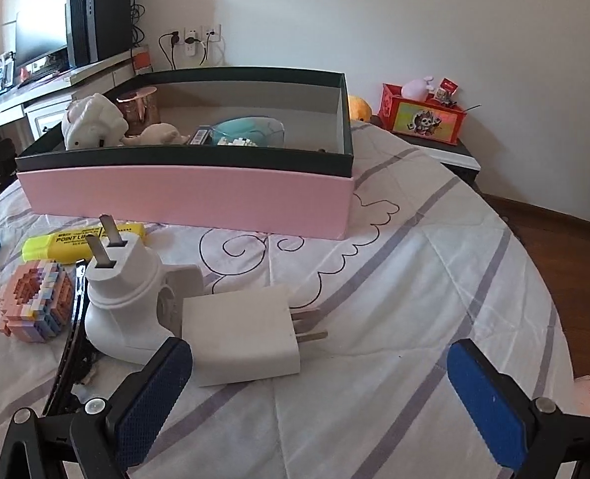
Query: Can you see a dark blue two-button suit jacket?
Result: No
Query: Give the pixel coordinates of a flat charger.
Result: <244, 337>
